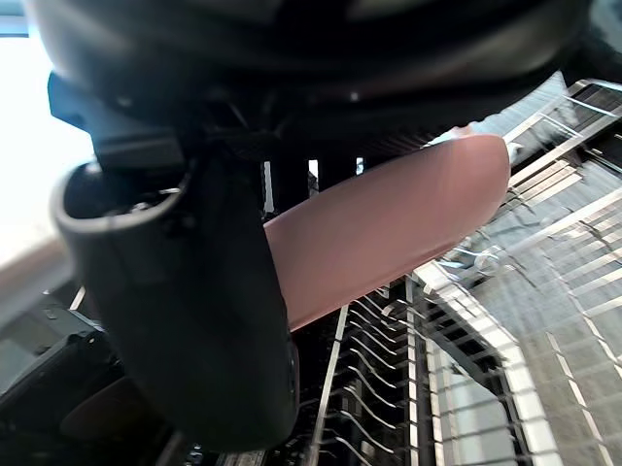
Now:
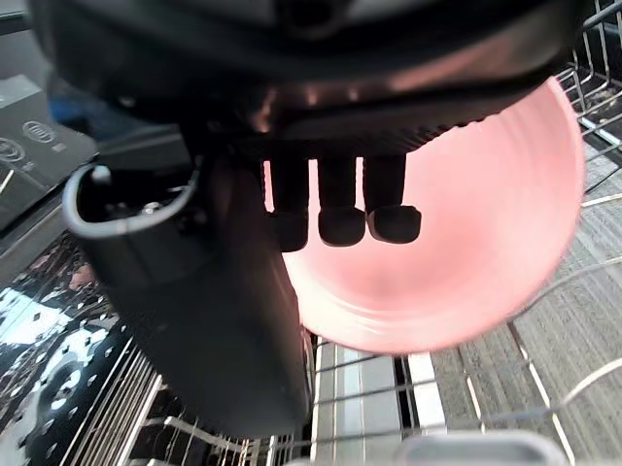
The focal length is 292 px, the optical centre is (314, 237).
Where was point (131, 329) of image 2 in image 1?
on the gripper
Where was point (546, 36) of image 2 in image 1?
on the gripper
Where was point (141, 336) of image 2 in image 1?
on the gripper
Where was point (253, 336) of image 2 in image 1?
on the gripper
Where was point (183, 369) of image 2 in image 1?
on the gripper
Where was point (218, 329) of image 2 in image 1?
on the gripper
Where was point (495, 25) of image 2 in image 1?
on the gripper
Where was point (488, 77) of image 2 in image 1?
on the gripper
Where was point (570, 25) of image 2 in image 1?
on the gripper
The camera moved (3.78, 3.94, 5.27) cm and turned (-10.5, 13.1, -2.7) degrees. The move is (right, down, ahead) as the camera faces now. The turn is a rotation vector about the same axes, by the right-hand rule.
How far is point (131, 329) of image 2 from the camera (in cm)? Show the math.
Same point in image 1: it moves with the camera, so can't triangulate
Depth by eye ≈ 5.6 cm
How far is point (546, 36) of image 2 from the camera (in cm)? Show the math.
Same point in image 1: it moves with the camera, so can't triangulate
Depth by eye ≈ 4.6 cm
